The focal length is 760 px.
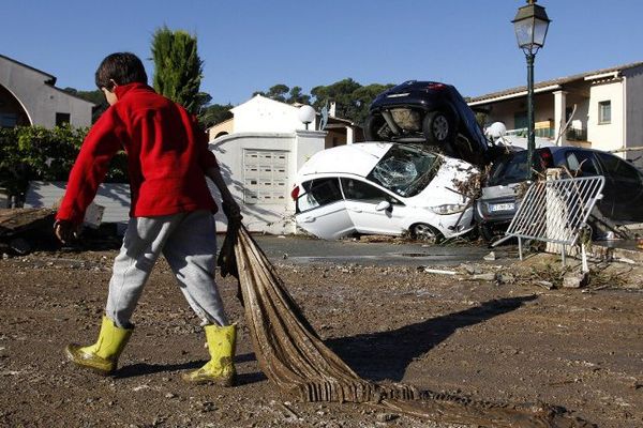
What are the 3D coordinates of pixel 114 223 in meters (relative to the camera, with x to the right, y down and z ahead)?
(-3.83, 0.17, 14.10)

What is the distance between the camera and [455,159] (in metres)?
13.9

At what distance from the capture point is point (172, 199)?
4.09 meters

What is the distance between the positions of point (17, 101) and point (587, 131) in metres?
24.0

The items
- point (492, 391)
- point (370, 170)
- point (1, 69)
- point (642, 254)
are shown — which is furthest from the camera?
point (1, 69)

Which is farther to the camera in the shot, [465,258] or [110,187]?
[110,187]

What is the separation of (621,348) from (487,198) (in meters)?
7.55

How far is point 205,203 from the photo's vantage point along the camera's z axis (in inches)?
166

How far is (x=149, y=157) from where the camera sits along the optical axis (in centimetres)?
409

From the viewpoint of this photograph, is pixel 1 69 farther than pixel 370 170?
Yes

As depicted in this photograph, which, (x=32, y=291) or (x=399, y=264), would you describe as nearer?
(x=32, y=291)

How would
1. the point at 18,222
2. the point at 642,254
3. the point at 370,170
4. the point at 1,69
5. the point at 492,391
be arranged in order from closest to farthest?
the point at 492,391
the point at 642,254
the point at 18,222
the point at 370,170
the point at 1,69

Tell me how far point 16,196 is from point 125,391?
12.1m

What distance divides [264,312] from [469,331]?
84.8 inches

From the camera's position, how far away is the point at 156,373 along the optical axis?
4.42 meters

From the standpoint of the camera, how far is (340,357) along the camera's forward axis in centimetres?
452

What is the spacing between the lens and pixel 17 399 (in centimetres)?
389

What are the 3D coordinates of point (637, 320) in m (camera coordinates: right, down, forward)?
(2.61, 0.88, 6.30)

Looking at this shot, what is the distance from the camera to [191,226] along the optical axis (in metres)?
4.25

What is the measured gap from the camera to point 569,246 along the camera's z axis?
8984 mm

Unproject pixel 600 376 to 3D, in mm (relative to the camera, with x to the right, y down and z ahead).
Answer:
(1681, 977, 4594)

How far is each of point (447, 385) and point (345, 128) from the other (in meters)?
32.8

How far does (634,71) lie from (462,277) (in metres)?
26.4
